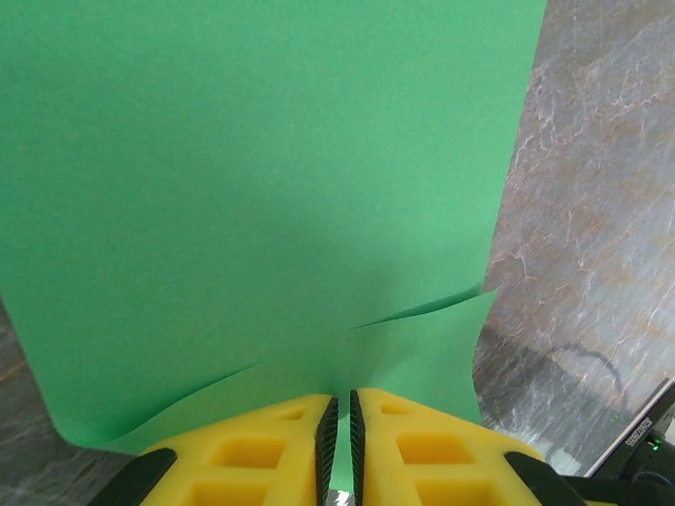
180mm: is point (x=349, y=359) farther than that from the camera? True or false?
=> False
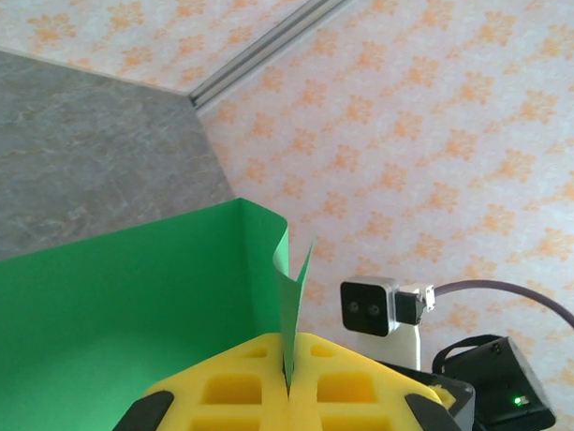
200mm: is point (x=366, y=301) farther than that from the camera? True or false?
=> True
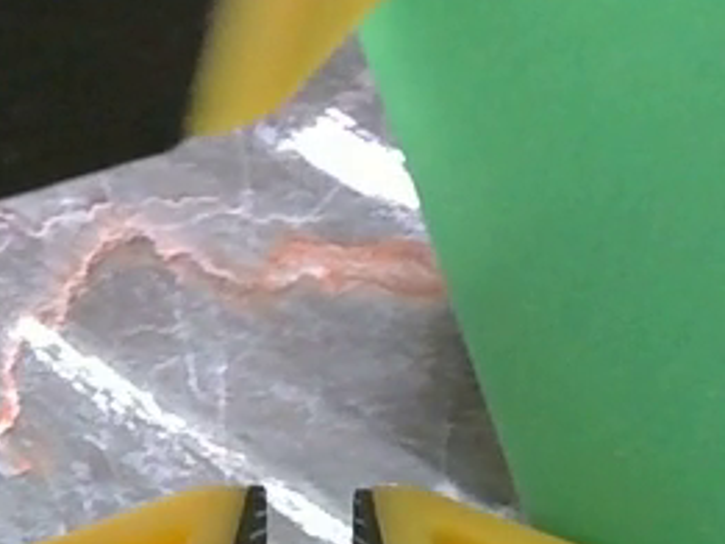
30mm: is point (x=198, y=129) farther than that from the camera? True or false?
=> True
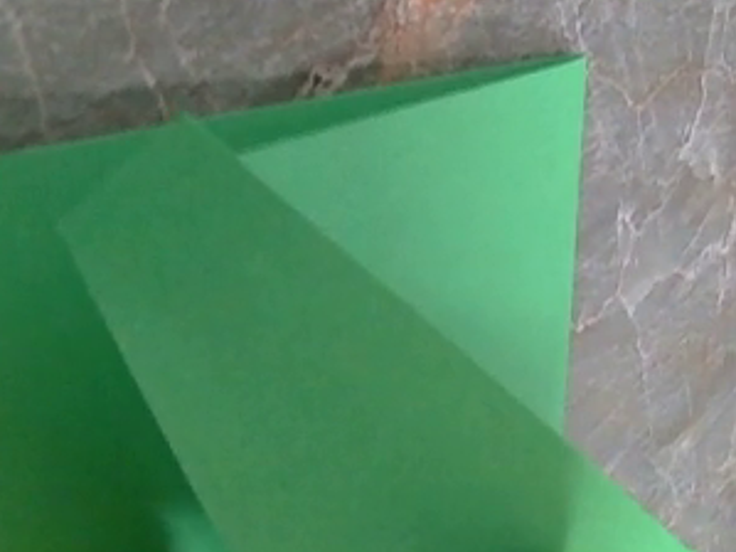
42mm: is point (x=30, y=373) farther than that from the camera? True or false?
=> True
